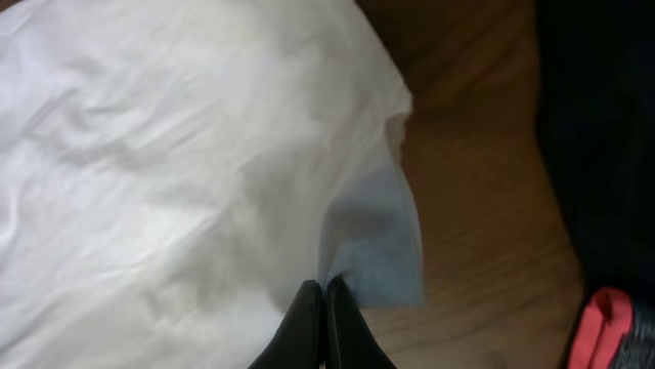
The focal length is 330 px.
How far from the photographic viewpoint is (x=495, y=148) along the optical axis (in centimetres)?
23.7

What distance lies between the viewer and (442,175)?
9.57 inches

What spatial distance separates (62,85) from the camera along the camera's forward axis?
295 mm

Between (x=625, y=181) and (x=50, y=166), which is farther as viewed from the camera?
(x=50, y=166)

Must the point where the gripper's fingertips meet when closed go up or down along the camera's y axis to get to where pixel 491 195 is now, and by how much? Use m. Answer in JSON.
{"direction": "up", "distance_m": 0.026}

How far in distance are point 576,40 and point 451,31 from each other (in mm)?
80

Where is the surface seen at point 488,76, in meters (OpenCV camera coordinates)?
(0.119, -0.077, 0.239)

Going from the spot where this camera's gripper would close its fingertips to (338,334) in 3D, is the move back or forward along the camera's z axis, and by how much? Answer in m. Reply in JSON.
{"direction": "back", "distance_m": 0.031}

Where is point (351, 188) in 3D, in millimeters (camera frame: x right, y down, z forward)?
(21, 4, 255)

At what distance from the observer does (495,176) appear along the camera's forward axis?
0.237 meters

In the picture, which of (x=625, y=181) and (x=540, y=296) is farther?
(x=540, y=296)

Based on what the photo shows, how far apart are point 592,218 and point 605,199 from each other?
1.5cm

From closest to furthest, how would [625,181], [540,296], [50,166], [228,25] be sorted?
[625,181]
[540,296]
[228,25]
[50,166]

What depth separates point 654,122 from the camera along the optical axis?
20.9 cm

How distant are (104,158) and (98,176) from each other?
0.017m

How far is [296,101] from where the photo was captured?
0.264 meters

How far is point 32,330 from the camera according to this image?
29.8cm

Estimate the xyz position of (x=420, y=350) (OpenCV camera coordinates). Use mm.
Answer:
(70, 123, 243)

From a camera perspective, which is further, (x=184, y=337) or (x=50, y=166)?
(x=50, y=166)

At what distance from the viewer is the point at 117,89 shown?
28.9cm

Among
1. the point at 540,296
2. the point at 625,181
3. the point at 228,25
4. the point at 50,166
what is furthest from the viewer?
the point at 50,166

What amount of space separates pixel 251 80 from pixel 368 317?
8.21 inches

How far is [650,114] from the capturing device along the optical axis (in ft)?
0.686

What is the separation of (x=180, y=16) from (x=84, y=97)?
11.3 centimetres

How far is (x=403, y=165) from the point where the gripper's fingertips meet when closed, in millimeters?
171

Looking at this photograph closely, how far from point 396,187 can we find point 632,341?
170 millimetres

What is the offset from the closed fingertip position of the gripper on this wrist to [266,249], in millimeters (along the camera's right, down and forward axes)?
(-47, 19, 174)
